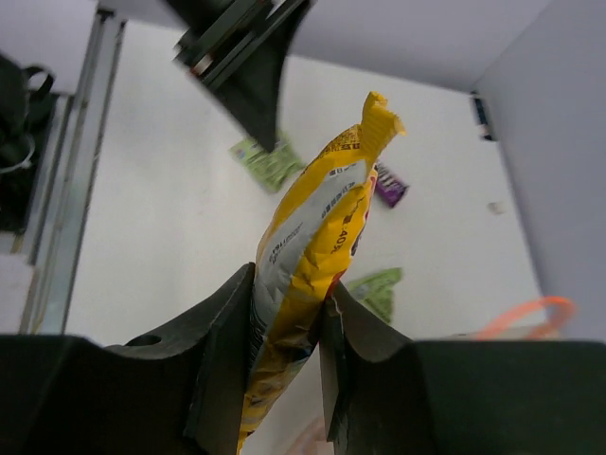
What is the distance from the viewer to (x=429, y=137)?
68.6 cm

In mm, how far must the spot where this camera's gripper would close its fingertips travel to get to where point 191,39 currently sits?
201

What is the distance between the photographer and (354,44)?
696 mm

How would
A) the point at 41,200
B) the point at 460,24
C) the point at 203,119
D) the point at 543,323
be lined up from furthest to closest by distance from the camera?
the point at 460,24 → the point at 543,323 → the point at 203,119 → the point at 41,200

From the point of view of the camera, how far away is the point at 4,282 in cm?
40.0

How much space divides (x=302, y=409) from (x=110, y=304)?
257 millimetres

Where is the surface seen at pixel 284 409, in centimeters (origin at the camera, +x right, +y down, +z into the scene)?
(-2.2, 21.0, 43.8)

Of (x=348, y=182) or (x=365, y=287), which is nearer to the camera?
(x=348, y=182)

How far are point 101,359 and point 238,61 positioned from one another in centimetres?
25.4

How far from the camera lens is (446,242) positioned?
1.988 ft

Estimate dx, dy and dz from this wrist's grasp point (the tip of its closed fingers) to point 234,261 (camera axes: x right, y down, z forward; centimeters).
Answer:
(-8.4, 2.0, 33.9)

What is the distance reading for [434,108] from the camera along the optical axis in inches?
28.43

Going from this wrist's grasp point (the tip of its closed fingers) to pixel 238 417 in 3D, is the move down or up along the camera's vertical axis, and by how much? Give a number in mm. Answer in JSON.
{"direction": "down", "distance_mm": 33}

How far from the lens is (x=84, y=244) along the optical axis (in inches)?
17.33

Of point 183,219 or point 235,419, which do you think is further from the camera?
point 183,219

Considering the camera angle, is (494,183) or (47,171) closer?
(47,171)

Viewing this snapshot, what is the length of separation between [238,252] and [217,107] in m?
0.238

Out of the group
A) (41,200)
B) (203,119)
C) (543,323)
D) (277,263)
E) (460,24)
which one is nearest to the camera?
(277,263)

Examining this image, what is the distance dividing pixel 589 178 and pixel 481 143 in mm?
202

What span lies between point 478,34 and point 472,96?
4.83 inches

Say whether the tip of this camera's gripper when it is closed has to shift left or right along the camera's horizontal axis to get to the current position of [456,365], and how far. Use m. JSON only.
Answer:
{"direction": "right", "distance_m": 0.020}

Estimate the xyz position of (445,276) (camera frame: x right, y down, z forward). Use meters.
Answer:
(0.223, 0.068, 0.580)

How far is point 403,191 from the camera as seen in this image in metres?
0.591

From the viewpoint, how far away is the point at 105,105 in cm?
52.3

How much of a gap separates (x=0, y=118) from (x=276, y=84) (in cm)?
27.8

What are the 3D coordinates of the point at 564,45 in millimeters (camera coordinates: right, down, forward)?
(442, -316, 619)

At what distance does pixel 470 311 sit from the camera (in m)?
0.569
